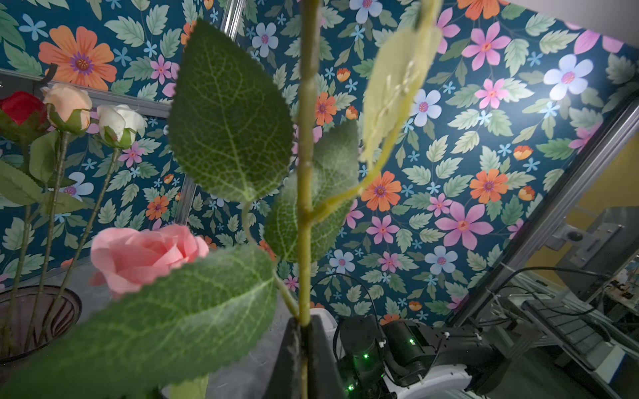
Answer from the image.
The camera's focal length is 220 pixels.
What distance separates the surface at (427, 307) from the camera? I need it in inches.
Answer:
It's about 28.8 inches away.
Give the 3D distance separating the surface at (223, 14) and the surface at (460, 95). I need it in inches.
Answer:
Looks like 28.5 inches.
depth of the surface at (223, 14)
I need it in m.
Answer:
Somewhere near 0.684 metres.
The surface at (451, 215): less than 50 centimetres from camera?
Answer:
no
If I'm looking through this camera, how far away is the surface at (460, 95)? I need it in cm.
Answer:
I'd say 57.9 centimetres.
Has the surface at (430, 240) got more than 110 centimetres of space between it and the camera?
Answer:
no
